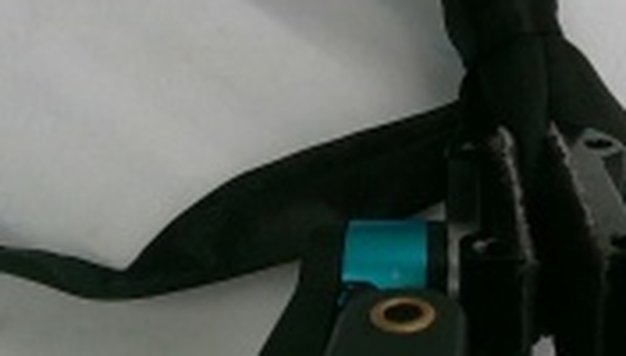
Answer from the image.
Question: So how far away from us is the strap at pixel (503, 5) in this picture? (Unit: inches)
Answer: about 3.7 inches

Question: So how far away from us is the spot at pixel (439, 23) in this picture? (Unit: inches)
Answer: about 4.9 inches

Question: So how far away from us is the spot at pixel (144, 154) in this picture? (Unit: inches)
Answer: about 4.8 inches

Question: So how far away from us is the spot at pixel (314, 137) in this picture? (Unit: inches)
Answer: about 4.7 inches

